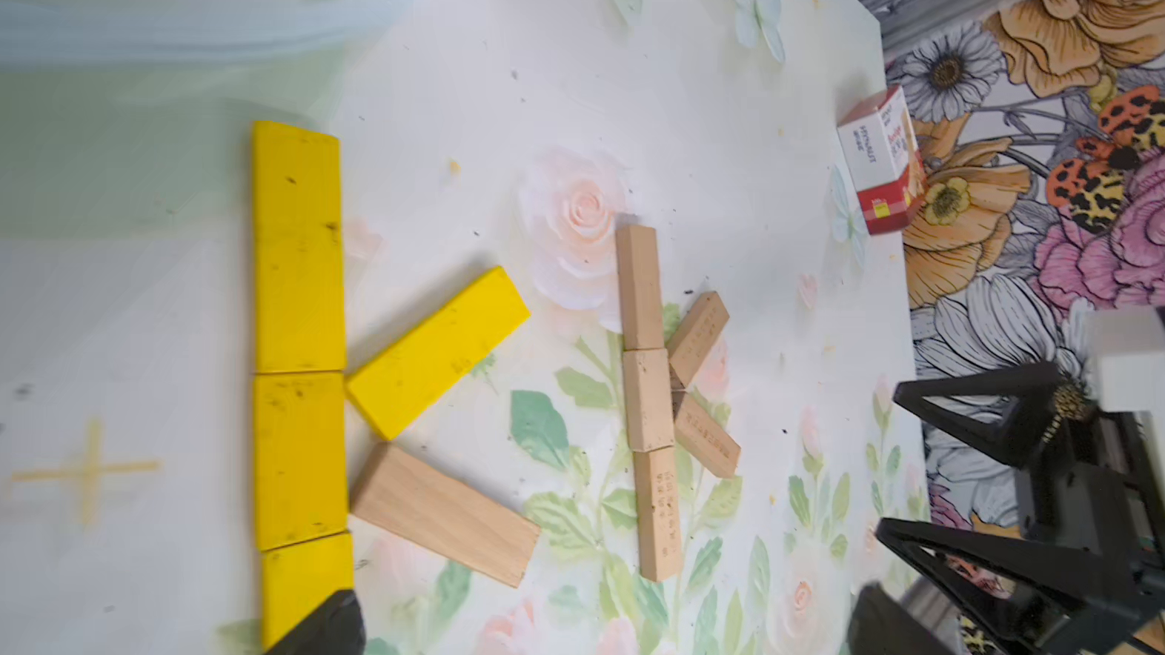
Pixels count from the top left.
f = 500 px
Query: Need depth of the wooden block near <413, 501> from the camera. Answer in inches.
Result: around 8.4 inches
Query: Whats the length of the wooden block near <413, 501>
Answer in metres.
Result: around 0.090 metres
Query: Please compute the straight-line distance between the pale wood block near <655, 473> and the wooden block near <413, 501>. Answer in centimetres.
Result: around 15.1 centimetres
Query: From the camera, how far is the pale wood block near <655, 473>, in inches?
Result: around 12.3 inches
